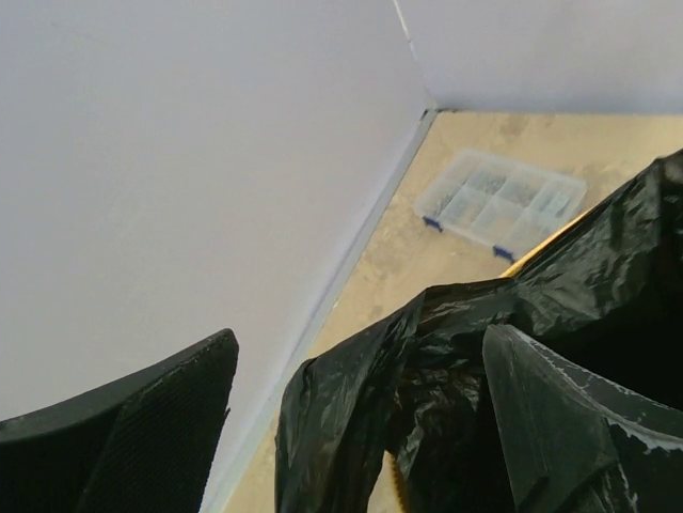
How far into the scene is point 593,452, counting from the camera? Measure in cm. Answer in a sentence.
It's about 7.0 cm away.
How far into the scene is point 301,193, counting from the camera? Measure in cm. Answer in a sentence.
It's about 65.4 cm away.
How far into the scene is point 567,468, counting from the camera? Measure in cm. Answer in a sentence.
It's about 8.0 cm away.
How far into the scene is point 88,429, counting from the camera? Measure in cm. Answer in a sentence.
It's about 7.8 cm away.
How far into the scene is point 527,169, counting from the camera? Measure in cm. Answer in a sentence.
It's about 61.3 cm away.
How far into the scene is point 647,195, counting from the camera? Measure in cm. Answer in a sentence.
It's about 19.2 cm away.
